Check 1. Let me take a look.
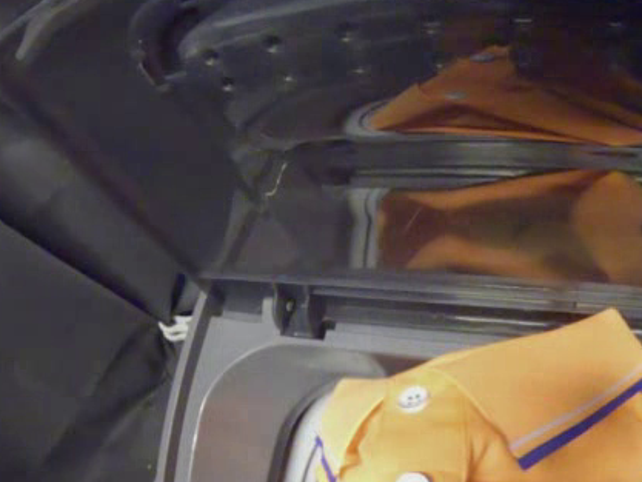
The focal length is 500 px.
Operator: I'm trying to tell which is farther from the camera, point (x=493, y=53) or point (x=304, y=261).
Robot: Point (x=304, y=261) is farther.
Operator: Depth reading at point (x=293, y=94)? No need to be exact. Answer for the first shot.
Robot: Point (x=293, y=94) sits about 14 cm away.
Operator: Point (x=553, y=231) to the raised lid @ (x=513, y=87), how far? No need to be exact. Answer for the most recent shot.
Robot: Around 7 cm, point to point.
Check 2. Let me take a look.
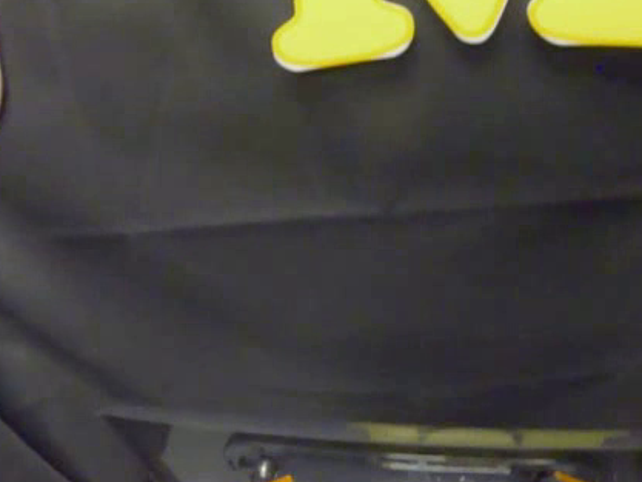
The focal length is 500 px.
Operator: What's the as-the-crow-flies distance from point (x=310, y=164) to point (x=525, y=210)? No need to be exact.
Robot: About 21 cm.
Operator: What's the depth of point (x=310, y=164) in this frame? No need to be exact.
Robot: Looks like 47 cm.
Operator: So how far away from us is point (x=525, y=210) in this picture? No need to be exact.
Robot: Roughly 45 cm from the viewpoint.
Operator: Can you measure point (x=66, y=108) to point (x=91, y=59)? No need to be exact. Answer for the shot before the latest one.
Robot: 4 cm
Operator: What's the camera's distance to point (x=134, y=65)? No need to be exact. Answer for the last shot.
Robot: That's 44 cm.
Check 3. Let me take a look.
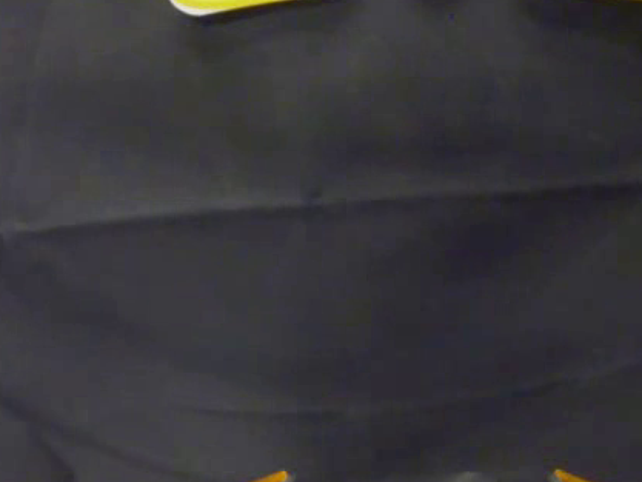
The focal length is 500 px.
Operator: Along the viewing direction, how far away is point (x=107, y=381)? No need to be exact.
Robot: It's 54 cm away.
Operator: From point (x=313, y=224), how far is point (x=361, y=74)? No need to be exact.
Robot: Around 14 cm.
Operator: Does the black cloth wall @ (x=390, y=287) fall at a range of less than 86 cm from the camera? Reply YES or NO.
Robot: YES
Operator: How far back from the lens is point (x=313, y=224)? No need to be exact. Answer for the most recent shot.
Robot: Close to 39 cm.
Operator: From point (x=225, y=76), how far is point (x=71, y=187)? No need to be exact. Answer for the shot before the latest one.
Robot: Approximately 25 cm.
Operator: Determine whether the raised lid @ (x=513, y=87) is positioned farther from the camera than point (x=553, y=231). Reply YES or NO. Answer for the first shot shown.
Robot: NO
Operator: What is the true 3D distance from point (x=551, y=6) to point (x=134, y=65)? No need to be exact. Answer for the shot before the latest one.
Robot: Around 38 cm, point to point.
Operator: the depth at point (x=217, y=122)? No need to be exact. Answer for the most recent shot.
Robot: It's roughly 35 cm from the lens.
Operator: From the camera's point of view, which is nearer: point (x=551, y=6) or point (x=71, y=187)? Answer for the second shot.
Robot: Point (x=551, y=6) is the nearer one.
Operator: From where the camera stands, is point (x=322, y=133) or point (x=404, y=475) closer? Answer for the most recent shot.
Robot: Point (x=322, y=133) is in front.
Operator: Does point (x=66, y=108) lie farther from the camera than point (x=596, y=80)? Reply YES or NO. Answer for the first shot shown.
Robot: YES
